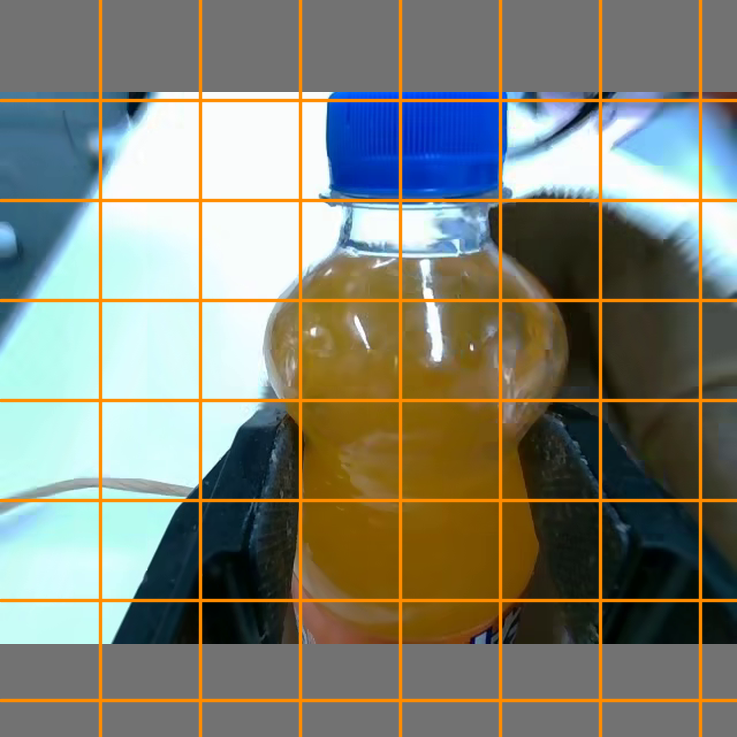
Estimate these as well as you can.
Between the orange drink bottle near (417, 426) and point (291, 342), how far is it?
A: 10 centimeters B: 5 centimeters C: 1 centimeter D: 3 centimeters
D
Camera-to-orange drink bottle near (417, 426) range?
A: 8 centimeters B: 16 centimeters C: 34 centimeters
A
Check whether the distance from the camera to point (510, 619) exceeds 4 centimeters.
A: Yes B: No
A
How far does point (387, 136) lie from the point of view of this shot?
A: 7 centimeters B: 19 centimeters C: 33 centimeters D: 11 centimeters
A
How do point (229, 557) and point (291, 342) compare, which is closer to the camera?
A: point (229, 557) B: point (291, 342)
A
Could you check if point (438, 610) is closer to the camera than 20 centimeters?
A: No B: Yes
B
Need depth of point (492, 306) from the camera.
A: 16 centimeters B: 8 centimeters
B
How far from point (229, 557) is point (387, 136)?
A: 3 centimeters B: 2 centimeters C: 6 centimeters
C
